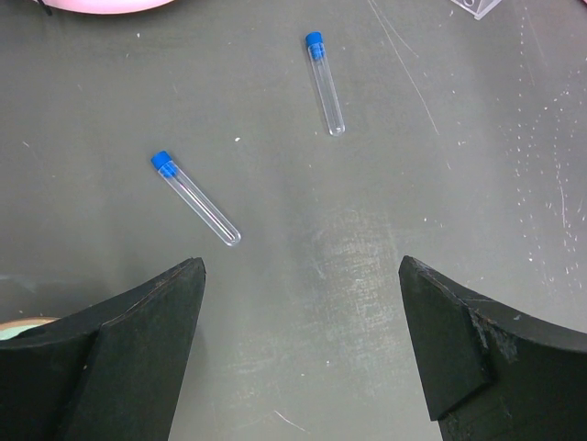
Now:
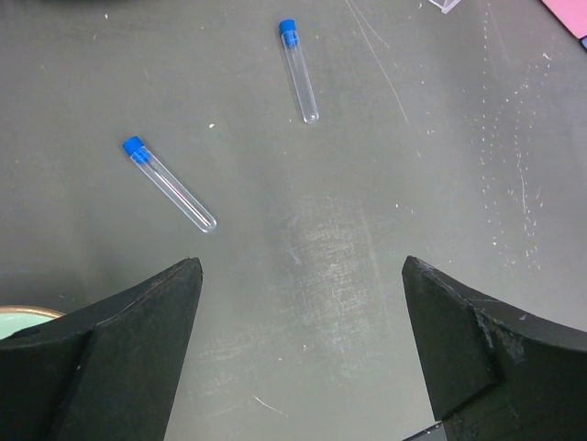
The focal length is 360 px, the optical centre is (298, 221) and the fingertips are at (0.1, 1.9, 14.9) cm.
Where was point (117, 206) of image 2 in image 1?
[145, 219]
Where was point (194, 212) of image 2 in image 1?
[219, 226]
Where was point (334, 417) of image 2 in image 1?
[357, 436]
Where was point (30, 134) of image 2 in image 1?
[66, 150]
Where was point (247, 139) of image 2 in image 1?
[272, 152]
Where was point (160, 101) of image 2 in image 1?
[188, 116]
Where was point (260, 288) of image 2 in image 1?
[283, 303]
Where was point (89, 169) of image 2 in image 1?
[119, 183]
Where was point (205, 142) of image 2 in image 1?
[231, 156]
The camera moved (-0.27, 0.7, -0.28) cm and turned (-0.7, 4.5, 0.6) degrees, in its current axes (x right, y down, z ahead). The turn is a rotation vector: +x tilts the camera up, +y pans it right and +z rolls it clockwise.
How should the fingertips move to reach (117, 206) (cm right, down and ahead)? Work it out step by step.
Same point in image 1: (145, 219)
Lens distortion: small
Without the rotation = (145, 219) rotated by (0.7, -4.5, -0.6) degrees = (110, 216)
Disparity in y = 216 - 206 = 10 px
Pixels from centre = 216 - 221 = -5 px
Depth = (focal length × move down - pixels from centre × move ahead) / disparity = (360 × 0.7 - (-5) × (-0.28)) / 10 = (252 - 1.4) / 10 = 250.6 / 10 = 25.1 cm
Right of the camera = (x - centre x) × depth / focal length = (117 - 298) × 25.1 / 360 = -12.6 cm
Down from the camera = (y - centre y) × depth / focal length = (206 - 221) × 25.1 / 360 = -1.0 cm
Offset = (right, down, depth) - fingertips = (-12.6, -1.0, 25.1) - (0.1, 1.9, 14.9) = (-12.7, -2.9, 10.2) cm
Between the fingers? no
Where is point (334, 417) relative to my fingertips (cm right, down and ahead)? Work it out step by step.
Same point in image 1: (357, 436)
Lens distortion: small
Without the rotation = (357, 436) rotated by (0.7, -4.5, -0.6) degrees = (330, 428)
Disparity in y = 428 - 417 = 11 px
Pixels from centre = 428 - 221 = 207 px
Depth = (focal length × move down - pixels from centre × move ahead) / disparity = (360 × 0.7 - 207 × (-0.28)) / 11 = (252 - (-57.96)) / 11 = 309.96 / 11 = 28.2 cm
Right of the camera ≈ 2.9 cm
Down from the camera ≈ 15.5 cm
Offset = (right, down, depth) - fingertips = (2.9, 15.5, 28.2) - (0.1, 1.9, 14.9) = (2.8, 13.6, 13.3) cm
Between the fingers? no
